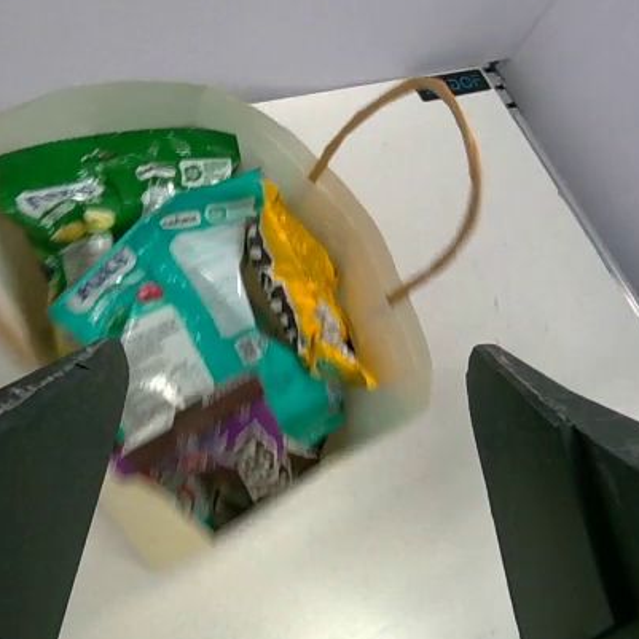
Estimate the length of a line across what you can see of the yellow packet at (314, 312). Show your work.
True size: about 10.0 cm
Endpoints: (263, 205), (347, 382)
Size in the image = sqrt((347 - 263)^2 + (382 - 205)^2) = 196 px
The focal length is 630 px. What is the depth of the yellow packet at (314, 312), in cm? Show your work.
Distance from the camera = focal length * true size / size in the image = 630 * 10.0 / 196 = 32.1 cm
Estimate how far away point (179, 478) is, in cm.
25.2
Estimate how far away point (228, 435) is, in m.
0.260
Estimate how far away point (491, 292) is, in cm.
65.0
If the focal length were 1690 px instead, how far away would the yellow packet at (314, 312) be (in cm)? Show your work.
Distance from the camera = focal length * true size / size in the image = 1690 * 10.0 / 196 = 86.2 cm
